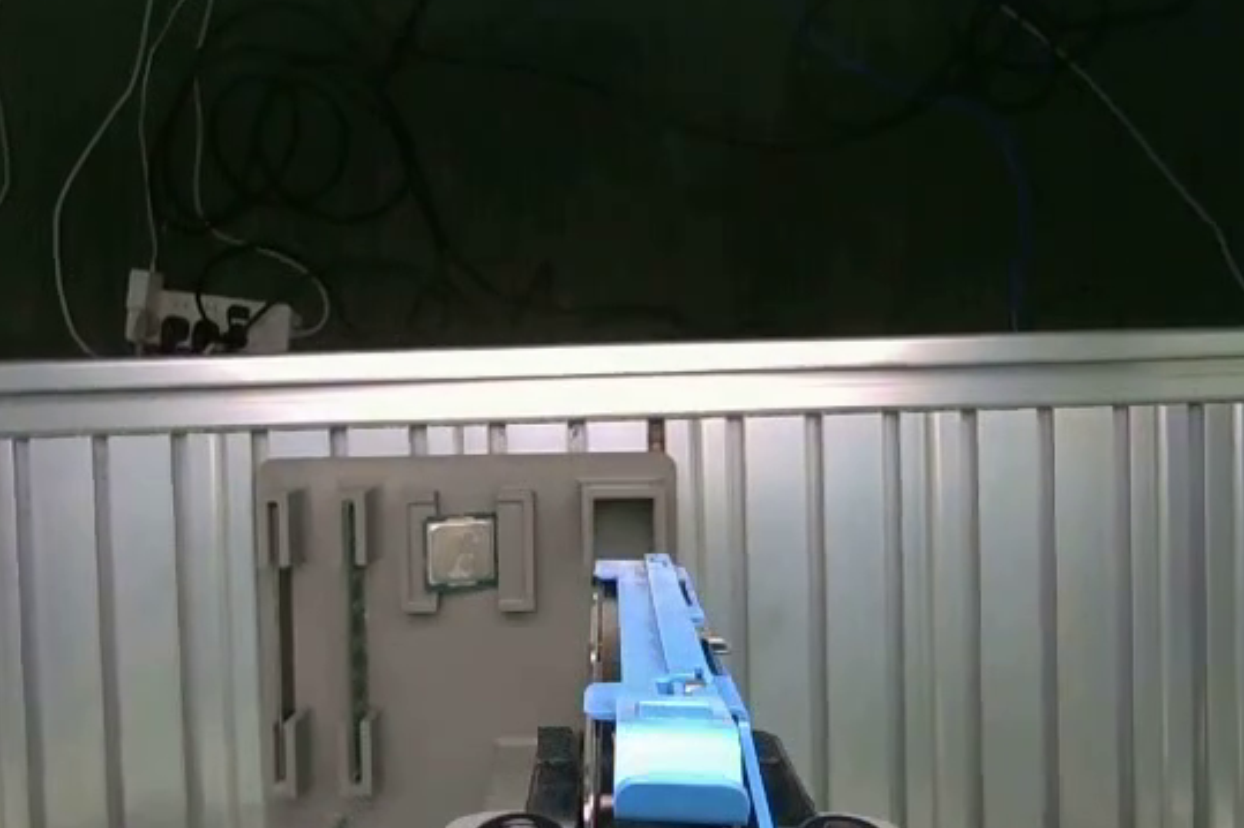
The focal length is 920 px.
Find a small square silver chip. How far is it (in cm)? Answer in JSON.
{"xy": [462, 547], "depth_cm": 44.1}
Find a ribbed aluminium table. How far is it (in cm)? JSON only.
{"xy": [1028, 616], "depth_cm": 46.8}
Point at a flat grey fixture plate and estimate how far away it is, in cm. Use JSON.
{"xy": [338, 778], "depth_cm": 44.8}
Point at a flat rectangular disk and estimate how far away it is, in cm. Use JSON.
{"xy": [658, 640], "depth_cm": 17.8}
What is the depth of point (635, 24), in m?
1.284
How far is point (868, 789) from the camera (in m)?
0.467
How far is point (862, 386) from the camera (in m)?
0.463
